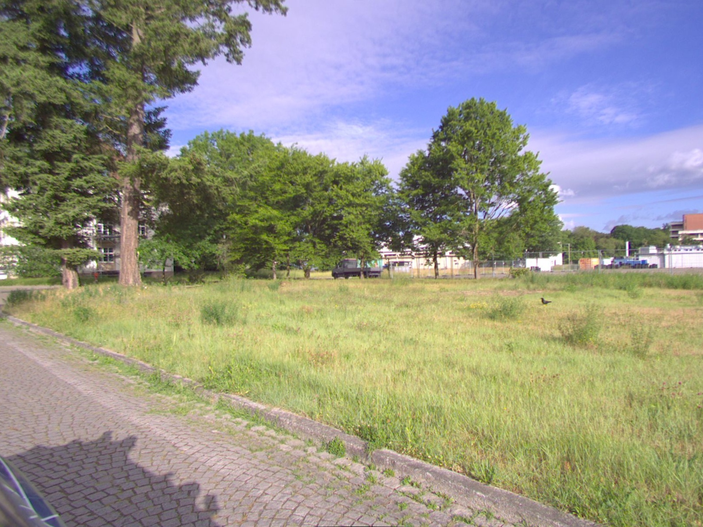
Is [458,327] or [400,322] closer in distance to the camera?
[458,327]

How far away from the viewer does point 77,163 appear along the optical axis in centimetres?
2156

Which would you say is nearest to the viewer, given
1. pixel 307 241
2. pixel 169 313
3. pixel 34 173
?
pixel 169 313

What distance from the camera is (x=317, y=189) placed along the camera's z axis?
114 ft

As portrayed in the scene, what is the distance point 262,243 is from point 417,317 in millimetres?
26021

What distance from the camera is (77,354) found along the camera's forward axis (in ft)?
28.0

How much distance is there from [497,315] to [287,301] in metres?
7.60

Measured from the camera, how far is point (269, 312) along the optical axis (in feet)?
42.2

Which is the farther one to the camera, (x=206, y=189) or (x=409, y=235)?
(x=409, y=235)

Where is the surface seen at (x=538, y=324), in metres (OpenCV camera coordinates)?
(4.32, 1.37, 10.01)

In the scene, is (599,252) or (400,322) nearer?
(400,322)

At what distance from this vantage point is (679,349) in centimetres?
727

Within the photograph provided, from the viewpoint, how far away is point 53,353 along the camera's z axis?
8.56m

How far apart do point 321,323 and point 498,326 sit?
3.92m

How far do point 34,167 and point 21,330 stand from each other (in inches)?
469

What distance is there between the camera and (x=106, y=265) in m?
55.3

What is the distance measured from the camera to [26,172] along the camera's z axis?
20.3 meters

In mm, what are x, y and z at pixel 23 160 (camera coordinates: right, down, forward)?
(-15851, -4838, 21563)

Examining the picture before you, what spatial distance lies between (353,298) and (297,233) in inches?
997

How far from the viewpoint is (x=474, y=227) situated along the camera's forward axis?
26620 millimetres

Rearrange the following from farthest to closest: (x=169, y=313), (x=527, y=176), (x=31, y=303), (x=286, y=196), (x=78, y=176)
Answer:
(x=286, y=196) > (x=527, y=176) > (x=78, y=176) > (x=31, y=303) > (x=169, y=313)

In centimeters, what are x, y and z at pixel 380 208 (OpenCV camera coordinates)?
(223, -405, 3307)

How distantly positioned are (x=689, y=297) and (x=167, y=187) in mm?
21906
